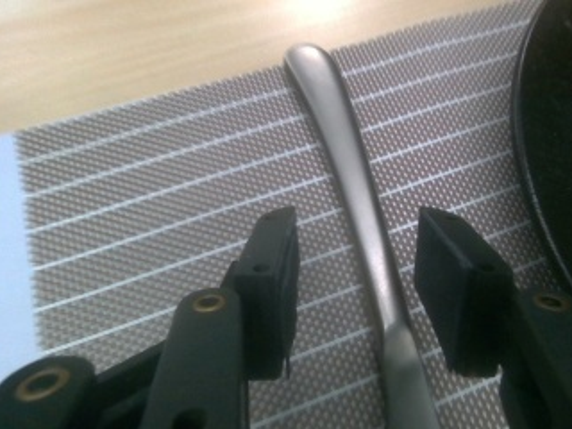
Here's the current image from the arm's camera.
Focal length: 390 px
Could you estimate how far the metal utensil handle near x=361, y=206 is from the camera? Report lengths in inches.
Around 5in
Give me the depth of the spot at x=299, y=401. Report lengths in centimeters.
Around 11cm
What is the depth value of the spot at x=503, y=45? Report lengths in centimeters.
Around 14cm
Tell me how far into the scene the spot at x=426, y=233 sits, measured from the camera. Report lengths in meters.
Around 0.09m
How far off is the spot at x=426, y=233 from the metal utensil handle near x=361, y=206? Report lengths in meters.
Around 0.04m
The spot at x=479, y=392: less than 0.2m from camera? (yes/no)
Yes
